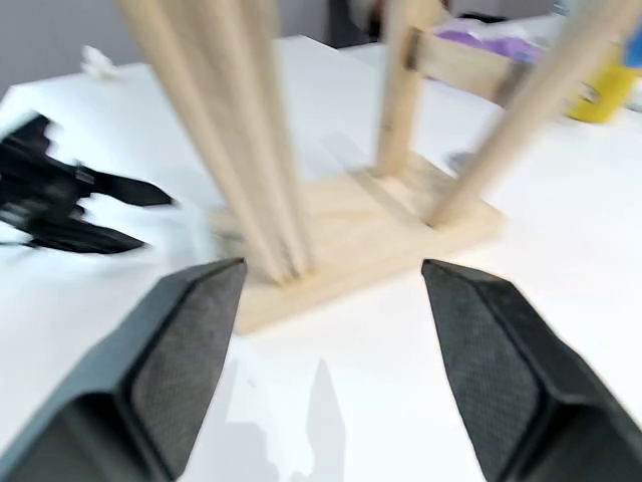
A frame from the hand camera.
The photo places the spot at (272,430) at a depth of 0.176 metres.
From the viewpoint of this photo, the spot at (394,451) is 0.165 metres away.
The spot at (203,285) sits 0.073 metres from the camera.
